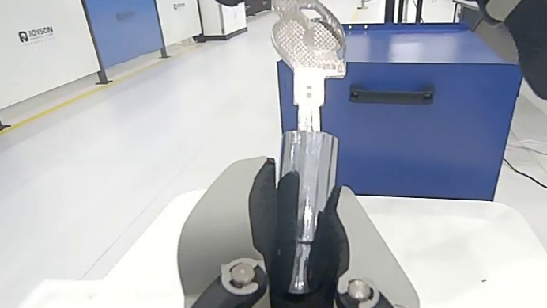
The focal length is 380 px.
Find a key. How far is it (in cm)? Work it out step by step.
Location: (307, 36)
Endpoints: (287, 63), (345, 63)
Apparent span = 345 − 287 = 58 px
Real span ≈ 2.0 cm
Depth = focal length × real span ÷ apparent span = 380 × 2.0 ÷ 58 = 13.1 cm
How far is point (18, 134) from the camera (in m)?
2.812
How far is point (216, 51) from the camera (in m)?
5.406
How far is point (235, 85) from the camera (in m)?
3.722
